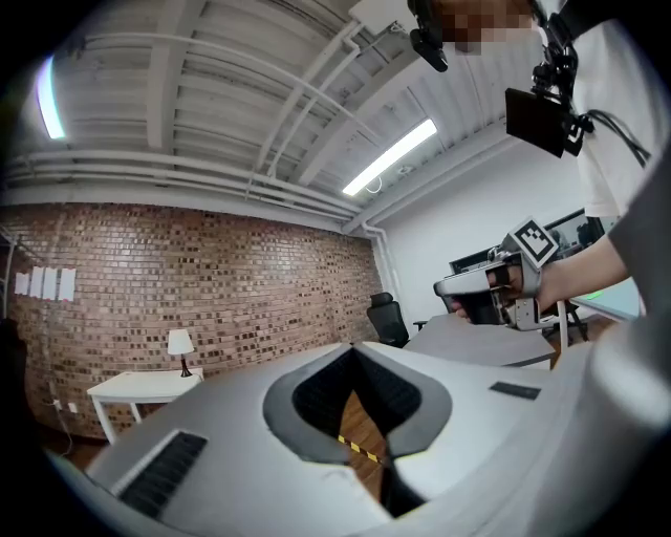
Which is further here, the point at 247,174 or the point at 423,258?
the point at 423,258

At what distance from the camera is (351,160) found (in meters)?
1.823

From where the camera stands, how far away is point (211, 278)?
1271 millimetres

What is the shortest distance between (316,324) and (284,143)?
6.439 feet

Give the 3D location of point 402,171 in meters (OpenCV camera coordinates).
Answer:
(0.674, -1.063, 1.505)

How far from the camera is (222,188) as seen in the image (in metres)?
1.318

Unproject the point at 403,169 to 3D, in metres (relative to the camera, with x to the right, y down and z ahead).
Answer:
(0.676, -1.072, 1.477)

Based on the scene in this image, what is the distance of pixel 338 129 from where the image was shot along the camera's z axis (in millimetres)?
1147

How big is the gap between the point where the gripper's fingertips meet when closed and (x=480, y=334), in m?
1.114

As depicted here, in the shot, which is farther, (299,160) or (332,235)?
(332,235)

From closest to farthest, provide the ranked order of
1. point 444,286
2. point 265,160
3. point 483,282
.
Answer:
point 483,282 < point 444,286 < point 265,160

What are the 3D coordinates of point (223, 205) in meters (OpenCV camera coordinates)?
(-1.333, -0.726, 1.492)

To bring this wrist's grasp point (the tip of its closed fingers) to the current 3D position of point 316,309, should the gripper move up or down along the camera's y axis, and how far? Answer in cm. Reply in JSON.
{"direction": "down", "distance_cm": 47.3}

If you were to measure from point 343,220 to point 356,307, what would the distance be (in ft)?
4.916

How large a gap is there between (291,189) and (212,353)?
73.69 inches

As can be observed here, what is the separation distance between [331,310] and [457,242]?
2.037 m

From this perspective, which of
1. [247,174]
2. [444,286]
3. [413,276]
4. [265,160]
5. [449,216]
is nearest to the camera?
[444,286]

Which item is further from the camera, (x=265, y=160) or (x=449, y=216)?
(x=449, y=216)

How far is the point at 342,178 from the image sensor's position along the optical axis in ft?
6.932

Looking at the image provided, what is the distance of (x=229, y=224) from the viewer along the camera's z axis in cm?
151.1

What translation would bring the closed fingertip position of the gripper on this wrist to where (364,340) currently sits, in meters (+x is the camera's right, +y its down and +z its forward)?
(0.362, 1.065, 2.197)

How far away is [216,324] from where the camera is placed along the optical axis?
119.5 cm

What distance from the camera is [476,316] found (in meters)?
0.193

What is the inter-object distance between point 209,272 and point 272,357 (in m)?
1.060

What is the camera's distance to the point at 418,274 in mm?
2372

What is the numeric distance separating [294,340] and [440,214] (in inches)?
104.44

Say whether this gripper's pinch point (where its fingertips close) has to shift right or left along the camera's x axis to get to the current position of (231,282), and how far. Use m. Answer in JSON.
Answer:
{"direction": "left", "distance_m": 1.102}
